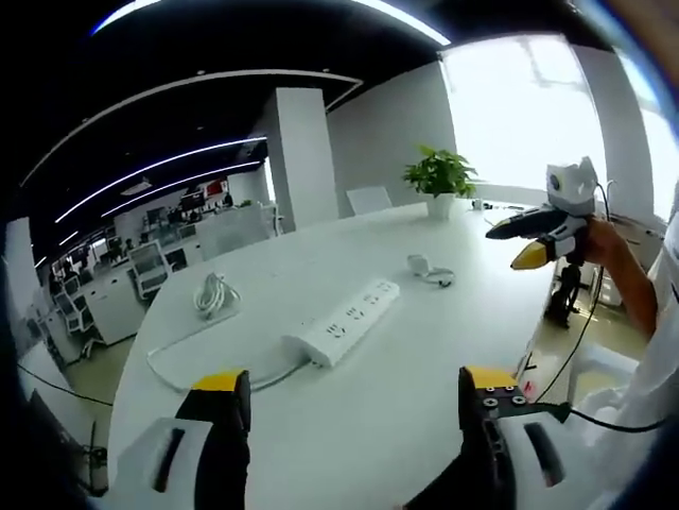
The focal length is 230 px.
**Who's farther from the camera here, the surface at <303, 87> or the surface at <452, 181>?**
The surface at <303, 87>

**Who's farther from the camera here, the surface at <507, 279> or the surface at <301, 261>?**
The surface at <301, 261>

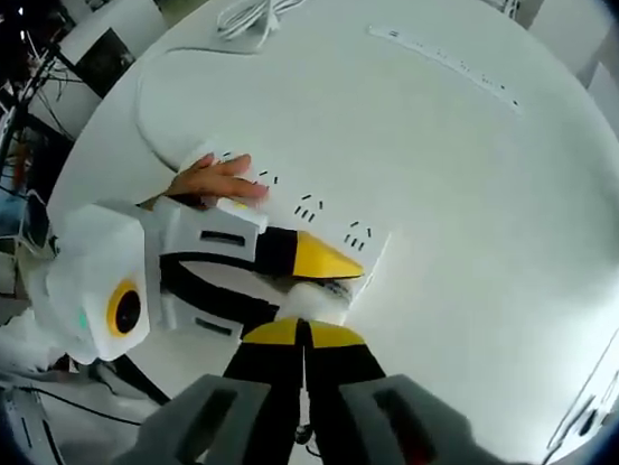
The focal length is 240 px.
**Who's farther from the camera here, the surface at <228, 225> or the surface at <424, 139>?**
The surface at <424, 139>

